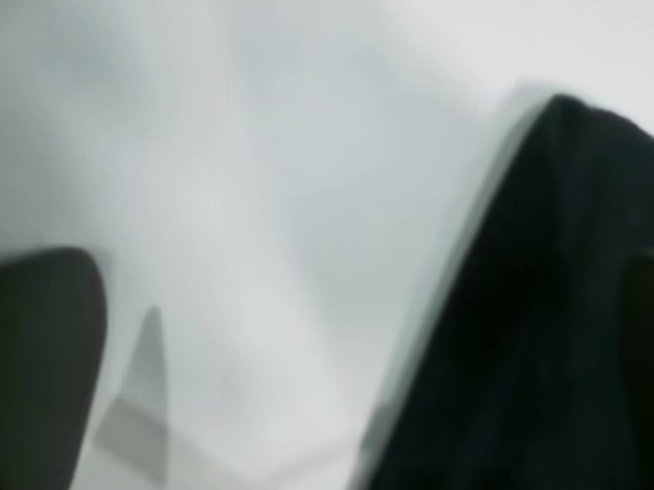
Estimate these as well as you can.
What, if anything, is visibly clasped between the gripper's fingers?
Nothing visible
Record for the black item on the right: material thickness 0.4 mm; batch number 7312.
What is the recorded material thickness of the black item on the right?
0.4 mm
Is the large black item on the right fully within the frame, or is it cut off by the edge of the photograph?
It is cut off by the edge of the photograph.
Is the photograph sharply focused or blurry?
Blurry
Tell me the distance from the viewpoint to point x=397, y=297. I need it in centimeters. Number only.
15.2
